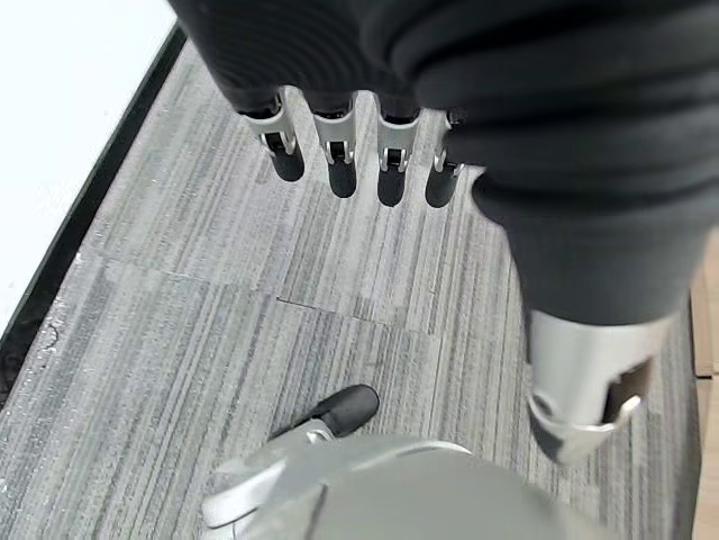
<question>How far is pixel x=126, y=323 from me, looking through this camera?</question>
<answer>~57.3cm.</answer>
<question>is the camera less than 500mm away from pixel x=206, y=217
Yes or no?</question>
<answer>No.</answer>
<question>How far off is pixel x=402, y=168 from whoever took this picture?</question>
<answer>~16.9cm.</answer>
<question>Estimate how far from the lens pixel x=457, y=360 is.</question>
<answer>~62.5cm.</answer>
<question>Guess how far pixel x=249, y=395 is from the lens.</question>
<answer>~56.4cm.</answer>
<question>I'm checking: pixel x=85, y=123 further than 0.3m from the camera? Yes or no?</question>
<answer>Yes.</answer>
